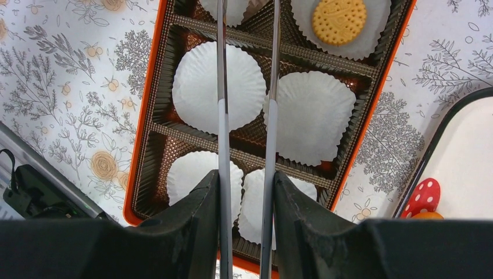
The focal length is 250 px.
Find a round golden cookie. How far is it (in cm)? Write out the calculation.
Location: (339, 14)
Endpoints: (312, 22), (364, 22)
Size in pixels = 364 − 312 = 52 px
Actual size ≈ 4.6 cm
Depth = focal length × actual size / size in pixels = 250 × 4.6 / 52 = 22.1 cm
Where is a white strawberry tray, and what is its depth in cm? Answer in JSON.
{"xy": [449, 190], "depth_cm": 25.3}
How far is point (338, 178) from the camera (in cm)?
22.2
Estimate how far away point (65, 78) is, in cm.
31.4
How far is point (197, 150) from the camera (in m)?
0.285
